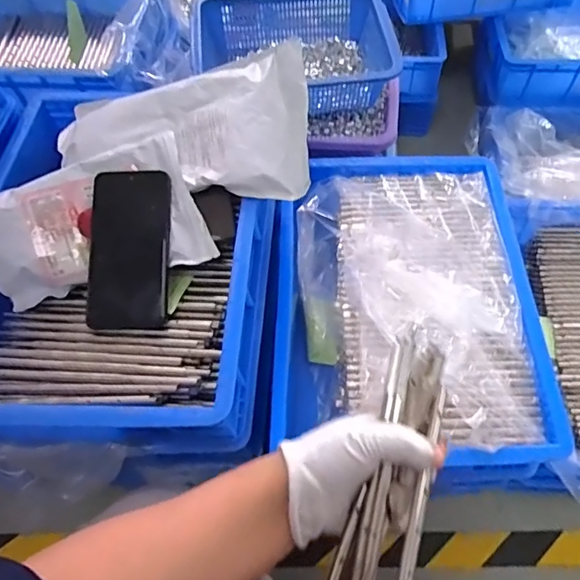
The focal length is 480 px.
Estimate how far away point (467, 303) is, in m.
0.562
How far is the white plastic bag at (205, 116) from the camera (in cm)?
55.4
